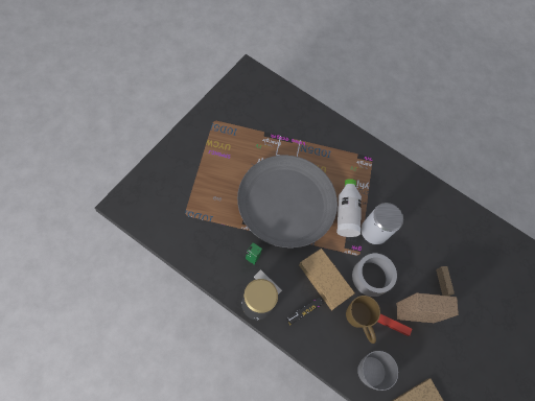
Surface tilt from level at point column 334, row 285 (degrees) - 0°
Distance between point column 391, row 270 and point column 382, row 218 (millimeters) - 133mm
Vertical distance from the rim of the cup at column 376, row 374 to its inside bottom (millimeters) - 60mm
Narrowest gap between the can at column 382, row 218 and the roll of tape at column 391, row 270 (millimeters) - 38mm
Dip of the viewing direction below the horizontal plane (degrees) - 66°
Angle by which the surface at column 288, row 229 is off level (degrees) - 0°
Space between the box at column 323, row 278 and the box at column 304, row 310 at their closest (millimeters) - 13mm
